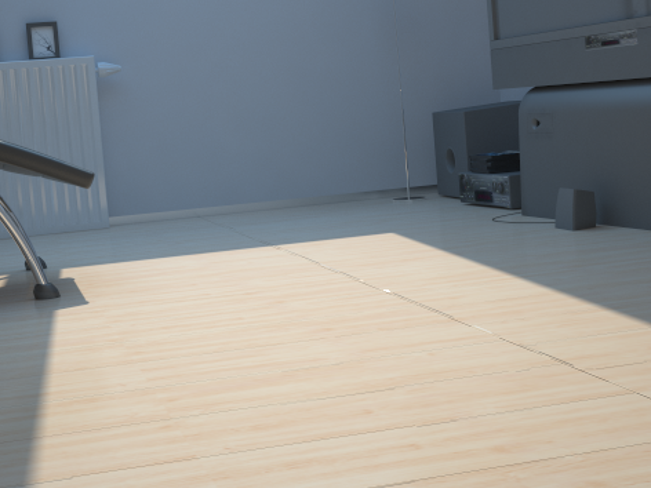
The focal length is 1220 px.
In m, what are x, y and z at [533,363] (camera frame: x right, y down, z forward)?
(0.37, 0.21, 2.24)

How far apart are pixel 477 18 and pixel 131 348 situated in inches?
155

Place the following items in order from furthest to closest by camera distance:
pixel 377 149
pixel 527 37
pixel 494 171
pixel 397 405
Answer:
pixel 377 149
pixel 494 171
pixel 527 37
pixel 397 405

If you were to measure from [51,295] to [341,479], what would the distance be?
6.71ft

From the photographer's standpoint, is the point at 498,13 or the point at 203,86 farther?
the point at 203,86

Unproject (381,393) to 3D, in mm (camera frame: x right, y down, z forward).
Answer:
(94, 253, 2094)

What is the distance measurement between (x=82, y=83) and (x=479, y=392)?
3.88 m

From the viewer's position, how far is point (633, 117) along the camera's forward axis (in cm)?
403

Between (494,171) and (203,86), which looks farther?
(203,86)

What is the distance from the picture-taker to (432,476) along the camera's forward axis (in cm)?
163

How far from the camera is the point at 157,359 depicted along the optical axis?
2.53m

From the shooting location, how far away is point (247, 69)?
5877mm

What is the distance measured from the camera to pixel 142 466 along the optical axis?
177 cm

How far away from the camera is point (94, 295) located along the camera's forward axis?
351 centimetres

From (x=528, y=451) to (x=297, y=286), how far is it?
1.73 meters

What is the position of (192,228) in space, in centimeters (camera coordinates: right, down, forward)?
(-58, -7, 533)

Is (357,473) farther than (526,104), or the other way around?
(526,104)

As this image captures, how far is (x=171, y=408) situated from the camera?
2098 millimetres

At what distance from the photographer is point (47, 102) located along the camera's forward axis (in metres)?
5.51

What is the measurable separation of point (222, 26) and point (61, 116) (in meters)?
0.90

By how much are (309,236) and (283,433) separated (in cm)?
275

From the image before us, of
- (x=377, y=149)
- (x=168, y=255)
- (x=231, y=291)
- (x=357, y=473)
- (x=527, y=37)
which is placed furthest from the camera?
(x=377, y=149)

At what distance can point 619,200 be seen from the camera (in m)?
4.15
